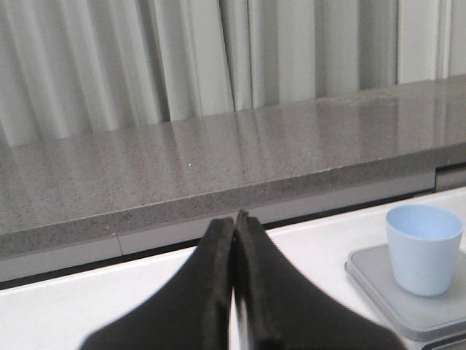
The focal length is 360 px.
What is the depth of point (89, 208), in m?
0.588
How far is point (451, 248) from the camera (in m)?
0.365
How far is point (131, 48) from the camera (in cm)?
107.1
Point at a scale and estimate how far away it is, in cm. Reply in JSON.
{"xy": [432, 321], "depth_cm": 36.9}
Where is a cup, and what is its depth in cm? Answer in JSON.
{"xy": [424, 232], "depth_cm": 41.7}
